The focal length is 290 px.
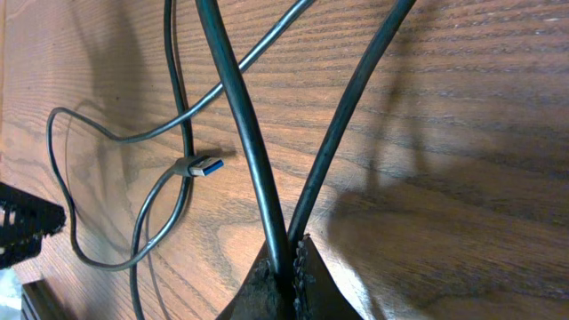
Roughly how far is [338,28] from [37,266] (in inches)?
20.05

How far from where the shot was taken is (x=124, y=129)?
230 millimetres

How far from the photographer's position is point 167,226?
7.08 inches

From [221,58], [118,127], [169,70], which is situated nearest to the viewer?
[221,58]

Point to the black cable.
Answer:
(245, 133)

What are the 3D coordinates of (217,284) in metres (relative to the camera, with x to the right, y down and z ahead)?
(-0.035, 0.068, 0.156)

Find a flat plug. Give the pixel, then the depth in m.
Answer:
(203, 166), 0.149 m

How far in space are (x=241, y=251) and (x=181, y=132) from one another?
8.2 cm

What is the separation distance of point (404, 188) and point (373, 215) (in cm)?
1.5

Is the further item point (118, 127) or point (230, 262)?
point (118, 127)

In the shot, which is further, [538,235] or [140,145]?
[140,145]

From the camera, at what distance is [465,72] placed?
0.085 meters

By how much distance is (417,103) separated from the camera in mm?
93

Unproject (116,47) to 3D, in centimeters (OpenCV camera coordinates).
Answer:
(-13.9, -9.4, 24.1)

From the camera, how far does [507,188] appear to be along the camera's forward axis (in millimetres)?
78

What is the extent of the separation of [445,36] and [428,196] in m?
0.050

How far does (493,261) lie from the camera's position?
80 millimetres

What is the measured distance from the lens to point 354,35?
10.7 centimetres

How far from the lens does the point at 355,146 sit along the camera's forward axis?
0.349 ft
